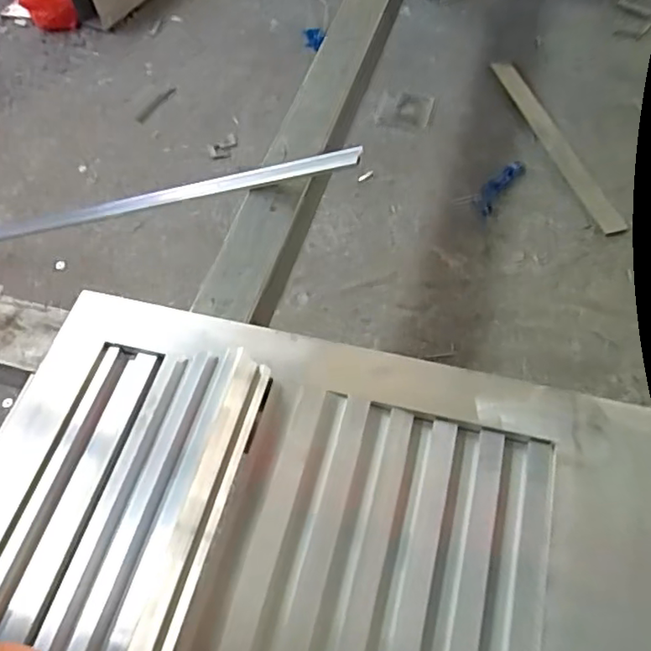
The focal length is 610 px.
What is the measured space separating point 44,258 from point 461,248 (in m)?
0.867

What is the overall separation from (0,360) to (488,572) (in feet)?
1.729

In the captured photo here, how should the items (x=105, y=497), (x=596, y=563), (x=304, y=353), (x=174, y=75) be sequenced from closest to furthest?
1. (x=596, y=563)
2. (x=105, y=497)
3. (x=304, y=353)
4. (x=174, y=75)

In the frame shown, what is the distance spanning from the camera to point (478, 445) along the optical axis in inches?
20.19

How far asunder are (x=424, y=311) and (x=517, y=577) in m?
0.702

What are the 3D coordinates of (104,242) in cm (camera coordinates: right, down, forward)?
(-47.7, -18.0, 131.0)

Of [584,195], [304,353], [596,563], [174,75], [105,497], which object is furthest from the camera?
[174,75]

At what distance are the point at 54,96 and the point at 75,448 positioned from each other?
137.7 cm

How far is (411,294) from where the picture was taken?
4.048ft

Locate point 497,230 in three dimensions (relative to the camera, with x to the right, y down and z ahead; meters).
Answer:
(0.352, -0.195, 1.246)

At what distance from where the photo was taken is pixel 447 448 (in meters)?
0.526

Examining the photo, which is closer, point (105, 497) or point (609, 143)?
point (105, 497)

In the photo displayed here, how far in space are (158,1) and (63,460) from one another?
172.2 cm

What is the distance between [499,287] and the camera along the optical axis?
1163 millimetres

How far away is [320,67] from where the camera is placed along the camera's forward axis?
1047 mm

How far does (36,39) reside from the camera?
5.701 ft

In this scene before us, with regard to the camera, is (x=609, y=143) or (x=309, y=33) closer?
(x=609, y=143)

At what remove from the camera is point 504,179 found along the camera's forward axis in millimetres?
1328

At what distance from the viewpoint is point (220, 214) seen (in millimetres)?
1321

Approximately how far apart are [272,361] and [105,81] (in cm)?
138.1

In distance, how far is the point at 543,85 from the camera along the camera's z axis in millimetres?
1646

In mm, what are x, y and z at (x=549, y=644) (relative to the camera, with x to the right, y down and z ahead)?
(159, 227, 431)

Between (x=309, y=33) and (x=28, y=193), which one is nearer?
(x=28, y=193)
